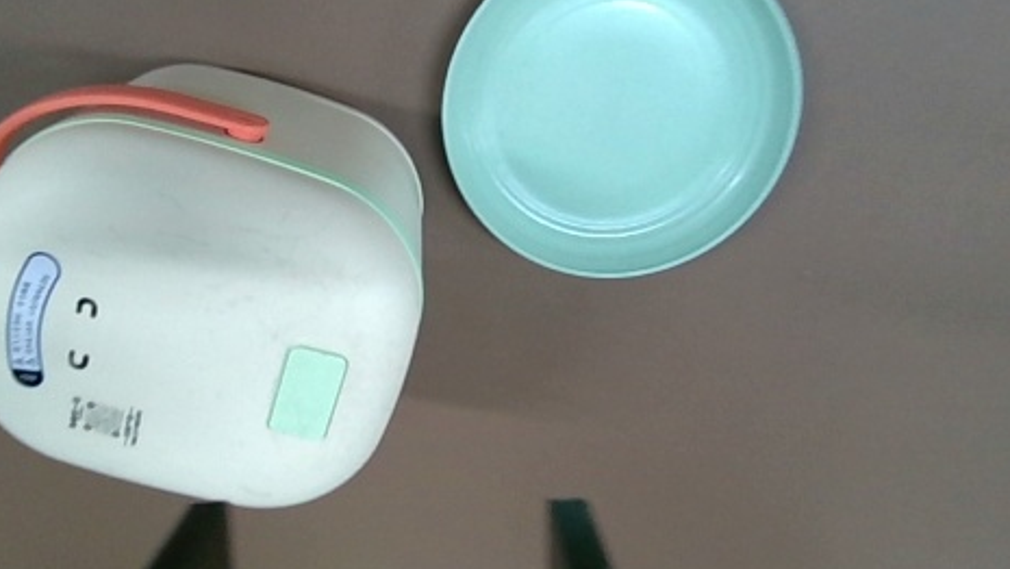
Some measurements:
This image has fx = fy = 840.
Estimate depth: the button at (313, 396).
351 mm.

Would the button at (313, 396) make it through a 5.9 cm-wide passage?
Yep.

